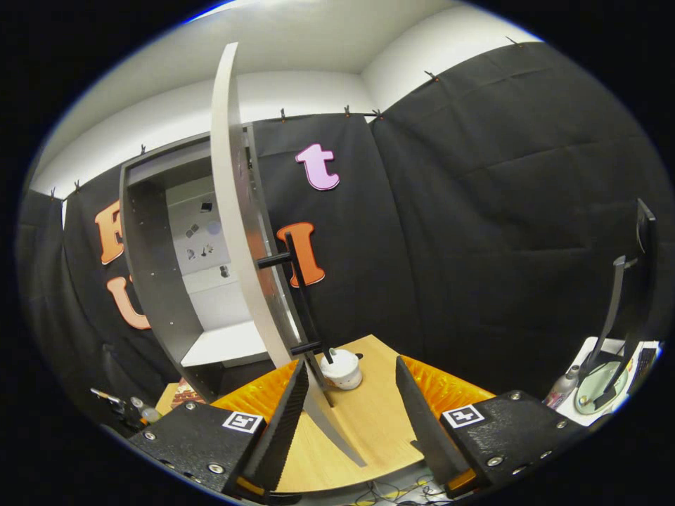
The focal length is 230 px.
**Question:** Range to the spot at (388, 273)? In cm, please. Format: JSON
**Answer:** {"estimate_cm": 99.7}

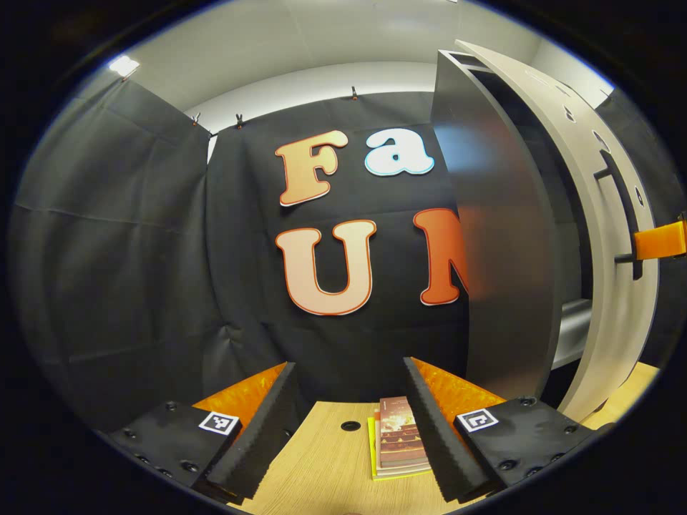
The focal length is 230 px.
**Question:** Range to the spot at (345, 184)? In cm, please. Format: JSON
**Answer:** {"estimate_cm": 73.9}

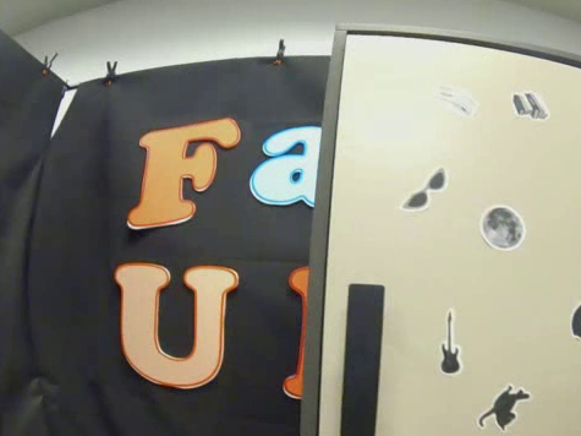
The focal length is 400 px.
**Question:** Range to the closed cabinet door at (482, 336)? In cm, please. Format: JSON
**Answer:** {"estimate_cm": 30.7}

